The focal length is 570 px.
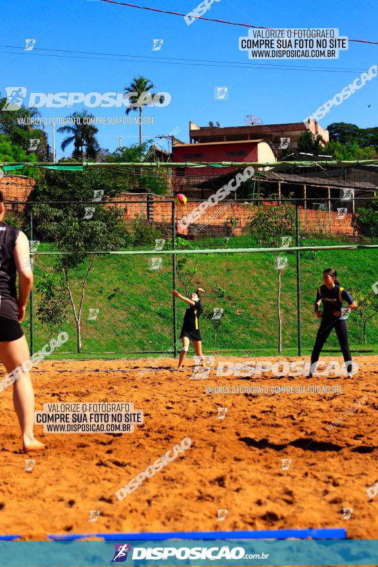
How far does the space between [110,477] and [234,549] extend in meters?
1.54

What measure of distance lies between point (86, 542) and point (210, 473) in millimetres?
1436

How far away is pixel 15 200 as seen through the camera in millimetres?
29781

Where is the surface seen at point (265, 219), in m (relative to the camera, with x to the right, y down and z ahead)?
(2.26, -1.89, 16.78)

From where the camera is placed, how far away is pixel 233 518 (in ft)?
12.3

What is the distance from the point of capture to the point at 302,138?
73375mm

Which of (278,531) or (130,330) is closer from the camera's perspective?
(278,531)

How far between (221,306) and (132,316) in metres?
3.56

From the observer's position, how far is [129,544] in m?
3.45

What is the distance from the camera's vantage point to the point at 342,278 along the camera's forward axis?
2464 cm

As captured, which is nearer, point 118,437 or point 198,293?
point 118,437

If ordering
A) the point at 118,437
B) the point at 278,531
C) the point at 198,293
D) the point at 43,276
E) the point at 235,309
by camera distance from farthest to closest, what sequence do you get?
the point at 235,309 → the point at 43,276 → the point at 198,293 → the point at 118,437 → the point at 278,531

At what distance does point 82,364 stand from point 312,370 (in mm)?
5517

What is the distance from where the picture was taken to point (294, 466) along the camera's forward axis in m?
4.95

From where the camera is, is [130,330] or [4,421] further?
[130,330]

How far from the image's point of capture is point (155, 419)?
22.4 ft

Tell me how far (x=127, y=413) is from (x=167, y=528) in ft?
11.2

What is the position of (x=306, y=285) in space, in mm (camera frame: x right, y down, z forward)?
(4830, 66, 23328)

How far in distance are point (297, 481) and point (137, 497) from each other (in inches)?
50.4

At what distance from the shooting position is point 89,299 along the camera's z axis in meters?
20.6

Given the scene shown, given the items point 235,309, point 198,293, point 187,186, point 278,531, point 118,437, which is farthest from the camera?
point 187,186

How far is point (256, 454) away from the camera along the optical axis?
17.4ft

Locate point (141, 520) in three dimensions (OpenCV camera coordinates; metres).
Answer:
(-0.31, 1.57, 3.76)
